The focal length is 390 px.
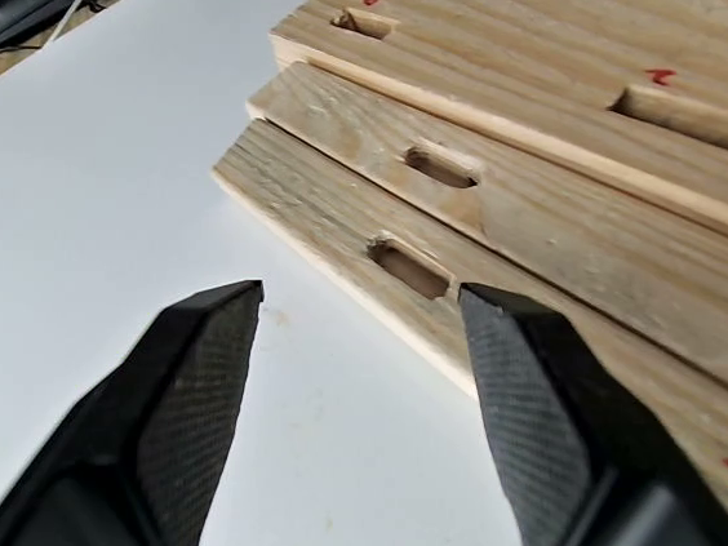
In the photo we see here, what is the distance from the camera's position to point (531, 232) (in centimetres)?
12.4

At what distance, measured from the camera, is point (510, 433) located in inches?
2.79

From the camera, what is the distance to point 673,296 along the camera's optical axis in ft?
0.341

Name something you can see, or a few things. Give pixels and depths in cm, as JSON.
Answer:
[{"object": "board", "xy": [532, 26], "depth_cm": 15.9}]

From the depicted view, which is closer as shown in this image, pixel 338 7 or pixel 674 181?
pixel 674 181

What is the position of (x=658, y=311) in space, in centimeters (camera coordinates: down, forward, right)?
(1.0, 10.3, 7.7)

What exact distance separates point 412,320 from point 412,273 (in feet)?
0.062

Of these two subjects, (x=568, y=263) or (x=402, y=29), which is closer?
(x=568, y=263)

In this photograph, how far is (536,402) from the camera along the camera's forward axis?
0.062m

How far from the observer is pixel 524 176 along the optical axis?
0.134m

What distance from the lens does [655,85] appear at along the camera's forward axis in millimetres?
130

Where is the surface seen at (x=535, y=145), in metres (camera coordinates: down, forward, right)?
(-0.045, 0.138, 0.060)

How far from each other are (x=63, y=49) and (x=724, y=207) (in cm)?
49.6

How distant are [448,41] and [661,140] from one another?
94mm

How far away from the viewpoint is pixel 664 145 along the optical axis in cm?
12.0

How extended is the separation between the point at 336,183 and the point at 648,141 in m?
0.107

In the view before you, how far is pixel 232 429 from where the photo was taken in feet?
0.272

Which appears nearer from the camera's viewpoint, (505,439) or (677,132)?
(505,439)
